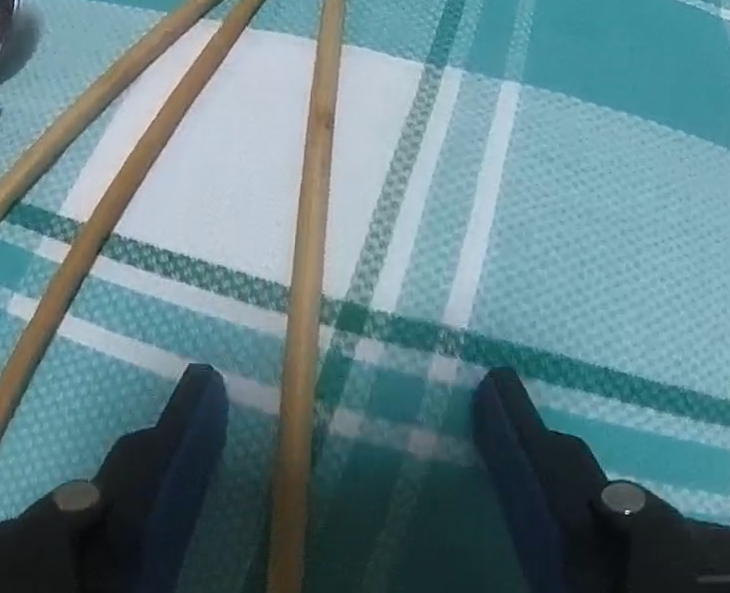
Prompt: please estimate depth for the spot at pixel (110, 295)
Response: Approx. 0.133 m

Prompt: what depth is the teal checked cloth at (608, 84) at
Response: Approx. 0.161 m

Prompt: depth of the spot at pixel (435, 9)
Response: Approx. 0.171 m

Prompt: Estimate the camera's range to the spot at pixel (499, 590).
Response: Approx. 0.112 m

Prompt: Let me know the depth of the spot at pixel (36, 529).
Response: Approx. 0.070 m

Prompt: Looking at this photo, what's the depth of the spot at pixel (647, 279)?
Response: Approx. 0.138 m

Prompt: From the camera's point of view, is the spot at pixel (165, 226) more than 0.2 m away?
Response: No

